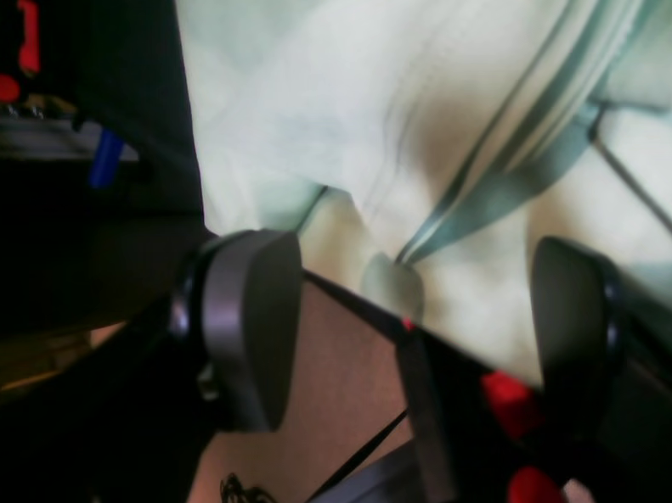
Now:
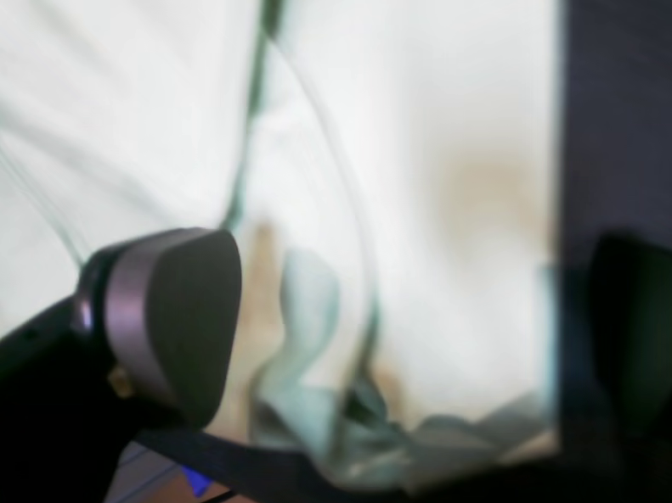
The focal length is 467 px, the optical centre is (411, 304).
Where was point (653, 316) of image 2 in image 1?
on the gripper
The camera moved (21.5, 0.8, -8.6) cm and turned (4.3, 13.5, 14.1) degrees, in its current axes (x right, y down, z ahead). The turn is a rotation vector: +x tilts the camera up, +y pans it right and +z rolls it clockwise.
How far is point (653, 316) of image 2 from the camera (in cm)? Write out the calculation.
Same point in image 1: it moves with the camera, so can't triangulate
Depth by eye ≈ 7.3 cm
